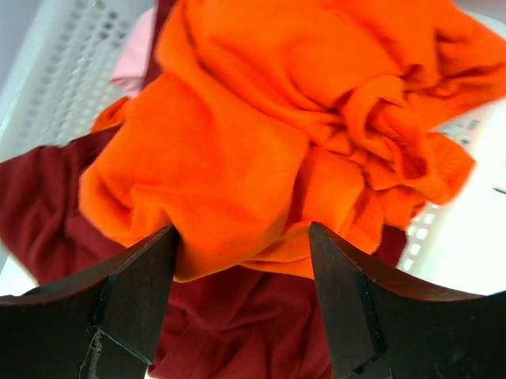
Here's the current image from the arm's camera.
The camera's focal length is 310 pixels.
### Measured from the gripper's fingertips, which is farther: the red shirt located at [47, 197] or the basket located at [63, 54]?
The basket

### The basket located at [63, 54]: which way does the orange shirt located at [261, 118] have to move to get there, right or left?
Left

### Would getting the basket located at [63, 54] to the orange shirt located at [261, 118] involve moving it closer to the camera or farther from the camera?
Closer

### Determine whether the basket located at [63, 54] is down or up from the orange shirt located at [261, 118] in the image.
Up

